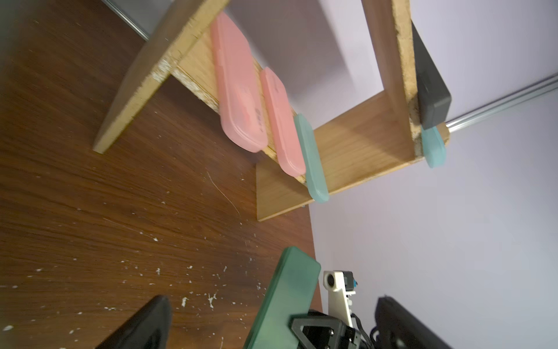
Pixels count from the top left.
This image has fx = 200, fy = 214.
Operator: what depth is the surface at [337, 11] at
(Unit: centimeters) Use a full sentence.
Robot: The camera is separated from the surface at [337, 11] by 45.9 centimeters.
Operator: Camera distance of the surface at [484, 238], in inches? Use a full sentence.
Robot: From the lens, the surface at [484, 238] is about 23.5 inches away.
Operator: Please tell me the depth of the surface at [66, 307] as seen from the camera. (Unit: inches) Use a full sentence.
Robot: The distance from the camera to the surface at [66, 307] is 9.2 inches.
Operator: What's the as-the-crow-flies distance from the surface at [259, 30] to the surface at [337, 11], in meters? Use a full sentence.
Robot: The distance separating the surface at [259, 30] and the surface at [337, 11] is roughly 0.187 meters.
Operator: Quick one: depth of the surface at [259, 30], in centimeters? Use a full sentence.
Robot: In this image, the depth of the surface at [259, 30] is roughly 48.4 centimeters.
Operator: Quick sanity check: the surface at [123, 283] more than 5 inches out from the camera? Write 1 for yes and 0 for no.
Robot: 1
